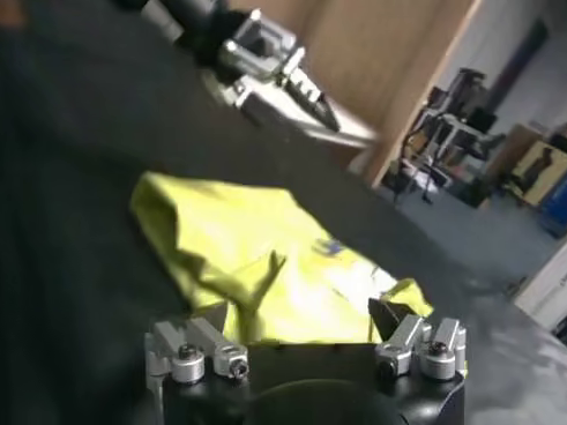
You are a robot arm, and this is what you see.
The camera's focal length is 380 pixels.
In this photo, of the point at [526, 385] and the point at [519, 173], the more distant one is the point at [519, 173].
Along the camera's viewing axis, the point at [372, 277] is 37.9 cm out.
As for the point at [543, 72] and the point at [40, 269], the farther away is the point at [543, 72].
